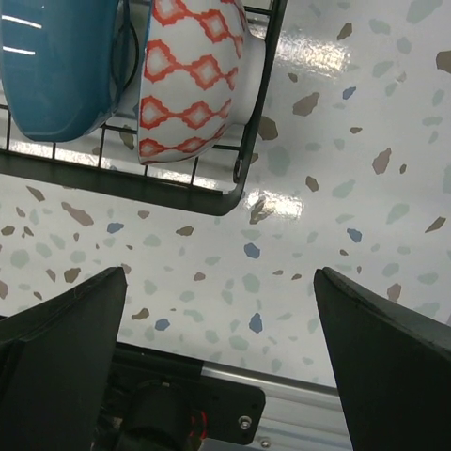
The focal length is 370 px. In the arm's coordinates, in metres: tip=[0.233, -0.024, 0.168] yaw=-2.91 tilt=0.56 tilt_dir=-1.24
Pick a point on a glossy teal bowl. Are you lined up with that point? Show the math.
Glossy teal bowl: at (62, 49)
Going straight down, the gripper lands at: (229, 211)
Offset right in the image ≈ -0.075 m
Offset up in the image ≈ 0.091 m
Image right, in the arm's axes = (cos(yaw), sin(yaw)) = (cos(-2.91), sin(-2.91)) = (-0.973, -0.230)
Image up, in the arm's axes = (-sin(yaw), cos(yaw)) = (0.230, -0.973)
Move = offset right × image right + offset up × image up = -0.075 × (-0.973, -0.230) + 0.091 × (0.230, -0.973) = (0.094, -0.071) m
New position = tip + move = (0.233, -0.024) + (0.094, -0.071) = (0.327, -0.095) m
Length of the move = √(0.094² + (-0.071)²) = 0.118 m
Lined up (within 0.02 m)? 0.118 ≥ 0.02, so no
